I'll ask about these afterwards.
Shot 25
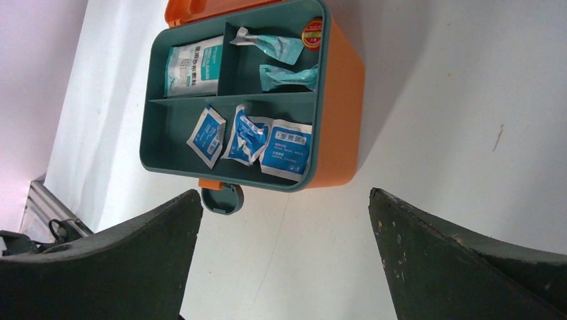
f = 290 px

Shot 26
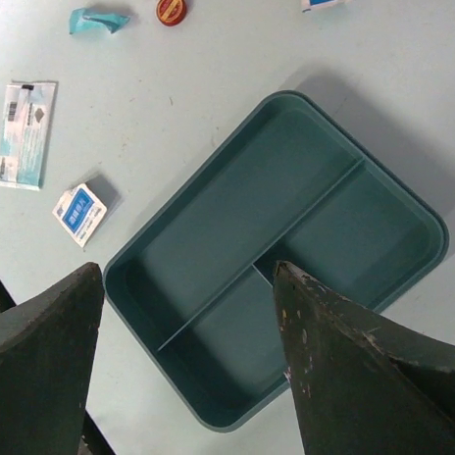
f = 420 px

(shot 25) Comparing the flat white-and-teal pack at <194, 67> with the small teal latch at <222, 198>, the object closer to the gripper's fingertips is the small teal latch.
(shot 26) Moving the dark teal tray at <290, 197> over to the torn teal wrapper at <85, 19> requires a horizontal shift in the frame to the left.
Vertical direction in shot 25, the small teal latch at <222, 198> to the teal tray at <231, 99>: up.
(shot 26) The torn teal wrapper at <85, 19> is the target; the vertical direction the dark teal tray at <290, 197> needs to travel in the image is up.
